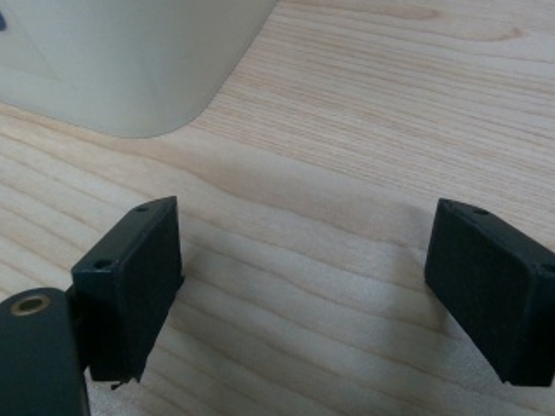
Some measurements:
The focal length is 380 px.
Operator: I'm checking: point (346, 108) further than 22cm from the camera? True or false?
Robot: False
Operator: What distance separates point (410, 115) from the camera? Answer in centimeters.
Robot: 13.4cm
Operator: Judging from the image, how far is point (489, 80) from point (392, 314)? Answer in centimeters.
Robot: 10.1cm
Operator: Find the distance between point (472, 82) and the camera. Answer in centimeters.
Robot: 14.3cm
Operator: Point (392, 314) vs point (429, 106), which is nearer the lens?
Robot: Point (392, 314)
Operator: How far apart are point (472, 82) and point (429, 106) in real space, point to point? Answer in centimeters.
Robot: 2.2cm
Operator: distance from camera to point (489, 80)? Answer in centimeters.
Robot: 14.3cm
